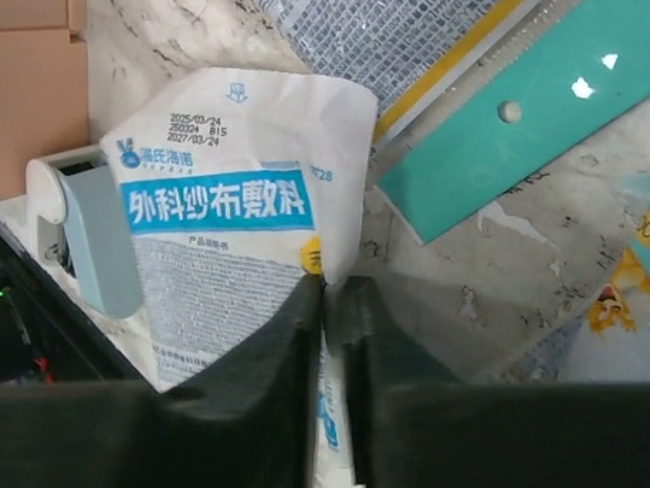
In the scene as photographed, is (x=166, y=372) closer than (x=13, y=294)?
Yes

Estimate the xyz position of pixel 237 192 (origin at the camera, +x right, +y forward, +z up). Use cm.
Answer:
(-2.3, 15.2, 1.4)

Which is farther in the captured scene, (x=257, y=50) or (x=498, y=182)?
(x=257, y=50)

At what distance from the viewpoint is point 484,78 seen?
0.355ft

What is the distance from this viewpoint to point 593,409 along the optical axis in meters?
0.03

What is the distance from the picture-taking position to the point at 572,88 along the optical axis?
0.322ft

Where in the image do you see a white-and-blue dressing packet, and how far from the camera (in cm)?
(216,214), 15.9 cm

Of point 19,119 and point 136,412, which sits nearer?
point 136,412

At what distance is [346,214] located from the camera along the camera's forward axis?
5.20 inches

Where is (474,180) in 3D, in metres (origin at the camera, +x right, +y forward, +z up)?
(0.033, 0.120, 0.014)

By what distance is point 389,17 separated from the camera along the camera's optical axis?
11.1 cm

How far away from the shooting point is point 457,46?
10.7 cm

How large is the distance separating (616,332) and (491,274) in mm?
36

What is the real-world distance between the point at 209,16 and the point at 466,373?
12.3 centimetres

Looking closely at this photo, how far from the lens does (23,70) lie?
0.20 metres

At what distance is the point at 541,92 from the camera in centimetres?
10.2

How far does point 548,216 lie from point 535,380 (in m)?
0.04

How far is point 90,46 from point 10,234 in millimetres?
185
